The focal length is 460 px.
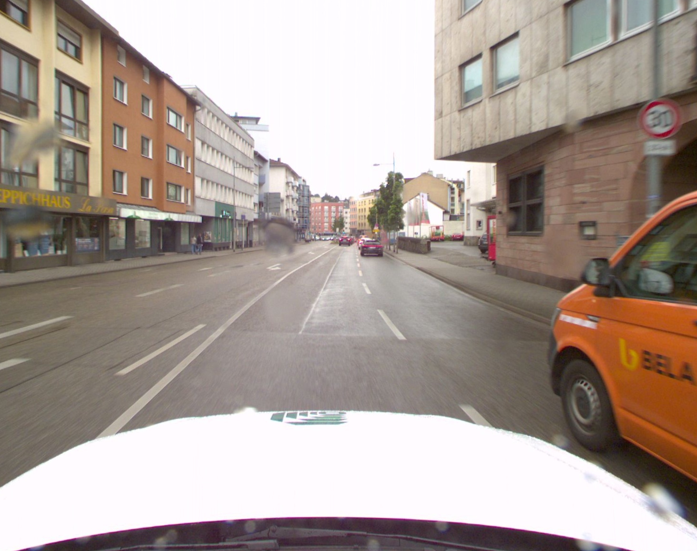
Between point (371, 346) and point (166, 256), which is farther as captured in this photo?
point (166, 256)

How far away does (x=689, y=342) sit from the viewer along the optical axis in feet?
9.06

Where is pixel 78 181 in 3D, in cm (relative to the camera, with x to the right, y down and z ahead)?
(-1457, -496, 2324)

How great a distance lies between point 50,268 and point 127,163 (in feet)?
30.7

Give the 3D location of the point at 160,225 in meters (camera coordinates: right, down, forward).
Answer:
(-15.26, -3.93, 35.68)

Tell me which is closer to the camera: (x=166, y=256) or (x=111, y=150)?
(x=111, y=150)

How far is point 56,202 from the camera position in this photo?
1931 centimetres

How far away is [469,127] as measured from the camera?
16.3 meters

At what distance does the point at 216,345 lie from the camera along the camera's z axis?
6.77 metres

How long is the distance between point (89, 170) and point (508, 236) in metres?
21.0

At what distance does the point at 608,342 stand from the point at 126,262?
2798 cm

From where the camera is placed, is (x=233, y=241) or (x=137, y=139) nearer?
(x=137, y=139)

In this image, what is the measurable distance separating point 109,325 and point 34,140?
54.6 ft

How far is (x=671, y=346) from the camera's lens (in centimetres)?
287

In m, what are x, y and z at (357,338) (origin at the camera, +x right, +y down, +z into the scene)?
(0.10, 0.97, 7.42)

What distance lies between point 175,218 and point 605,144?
1115 inches

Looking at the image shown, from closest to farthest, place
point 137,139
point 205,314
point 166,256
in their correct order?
point 205,314, point 137,139, point 166,256

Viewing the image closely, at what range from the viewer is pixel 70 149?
21.7 metres

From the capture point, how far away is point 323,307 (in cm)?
1062

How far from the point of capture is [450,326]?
29.1 feet

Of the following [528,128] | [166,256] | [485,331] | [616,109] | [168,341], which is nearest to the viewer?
[168,341]

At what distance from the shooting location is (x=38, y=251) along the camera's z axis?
19.9 meters

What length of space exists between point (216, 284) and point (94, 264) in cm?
1330
